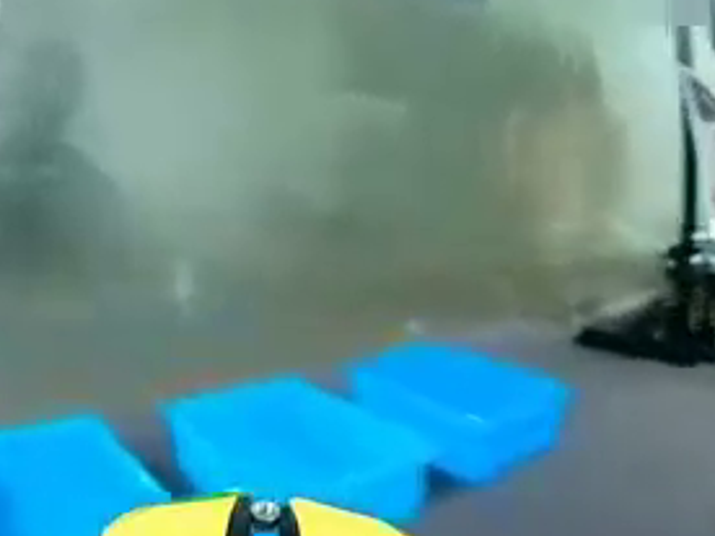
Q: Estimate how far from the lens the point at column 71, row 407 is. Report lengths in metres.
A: The point at column 71, row 407 sits about 0.464 m away.
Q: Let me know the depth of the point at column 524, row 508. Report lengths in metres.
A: Approximately 0.342 m.
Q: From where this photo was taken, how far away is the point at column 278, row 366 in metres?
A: Somewhere near 0.610 m.
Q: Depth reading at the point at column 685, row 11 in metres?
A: Maybe 0.759 m.
